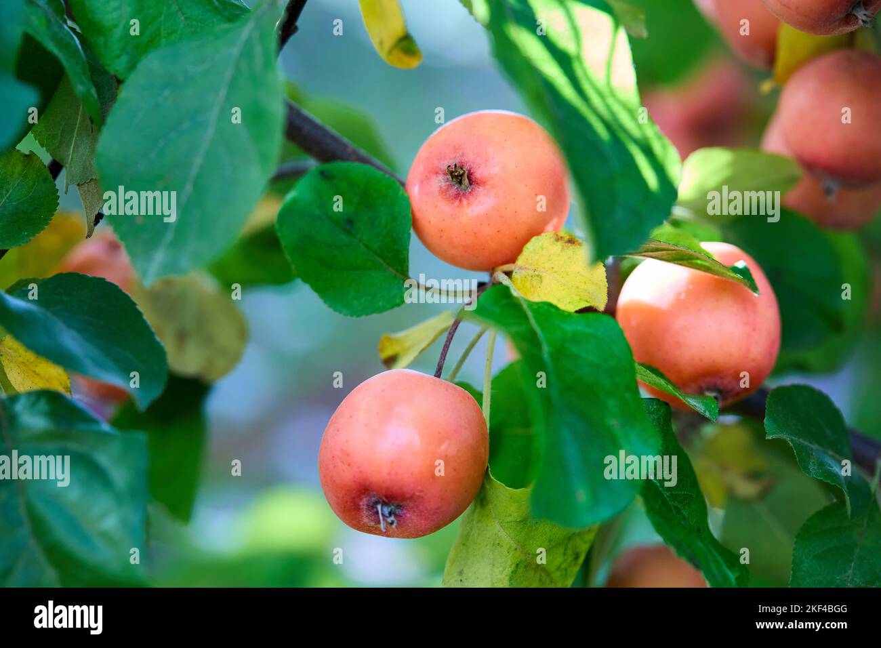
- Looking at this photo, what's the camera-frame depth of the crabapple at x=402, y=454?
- around 24.7 centimeters
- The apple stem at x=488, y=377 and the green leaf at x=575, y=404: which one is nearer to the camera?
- the green leaf
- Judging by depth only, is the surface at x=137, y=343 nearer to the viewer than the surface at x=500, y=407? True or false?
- true
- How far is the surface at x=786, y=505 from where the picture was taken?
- around 36.4 centimeters
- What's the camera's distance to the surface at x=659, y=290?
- around 28.4 centimeters
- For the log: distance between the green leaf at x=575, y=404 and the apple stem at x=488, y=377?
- around 4.8 centimeters
